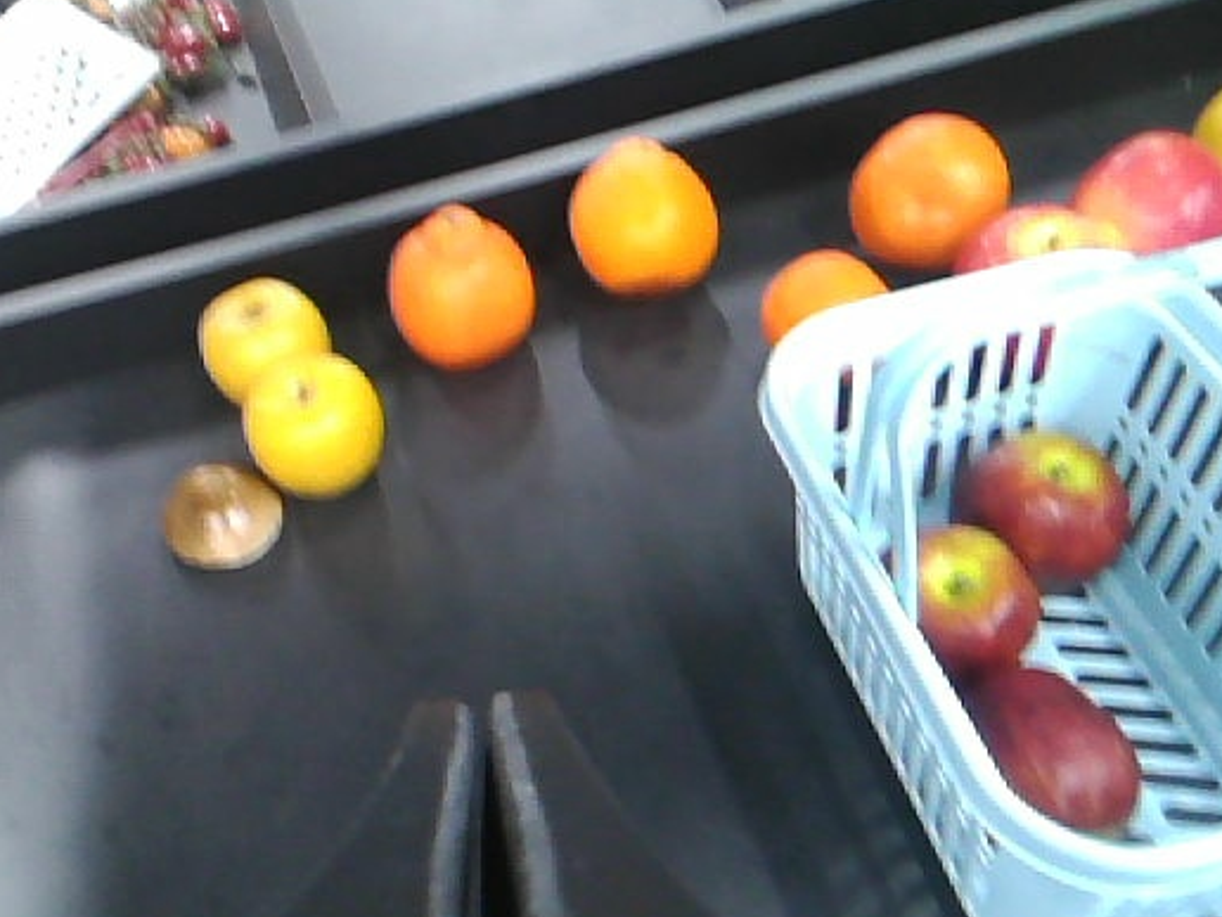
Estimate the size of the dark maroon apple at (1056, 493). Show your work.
Actual size ≈ 6.6 cm
Edges: (1012, 550), (1094, 445)
Size in pixels = √((1094 - 1012)² + (550 - 445)²) = 133 px
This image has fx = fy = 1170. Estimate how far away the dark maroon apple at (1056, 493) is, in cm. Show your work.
Distance from the camera = focal length × actual size / size in pixels = 1170 × 6.6 / 133 = 58.1 cm
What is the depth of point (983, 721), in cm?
48.7
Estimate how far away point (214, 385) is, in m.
0.794
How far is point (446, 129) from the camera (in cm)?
85.5
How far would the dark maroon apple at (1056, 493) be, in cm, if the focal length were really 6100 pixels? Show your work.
Distance from the camera = focal length × actual size / size in pixels = 6100 × 6.6 / 133 = 302.7 cm
